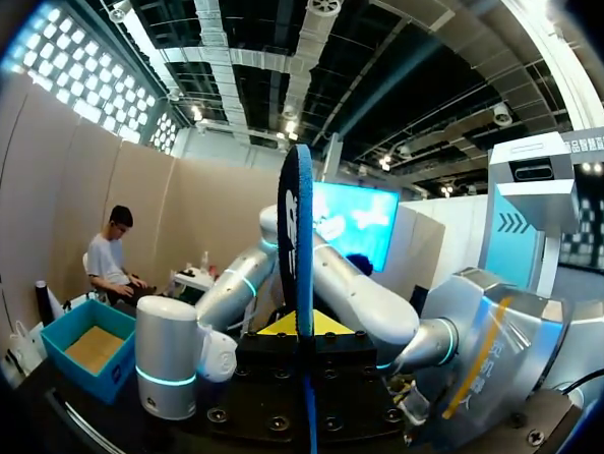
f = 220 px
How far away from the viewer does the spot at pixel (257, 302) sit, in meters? 2.17 m.
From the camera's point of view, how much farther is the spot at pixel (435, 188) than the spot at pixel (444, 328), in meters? 6.14 m.
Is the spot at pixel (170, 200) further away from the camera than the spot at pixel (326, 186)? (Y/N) Y.
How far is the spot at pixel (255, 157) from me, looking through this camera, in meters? 7.37 m.
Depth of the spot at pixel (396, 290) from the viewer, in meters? 2.34 m.
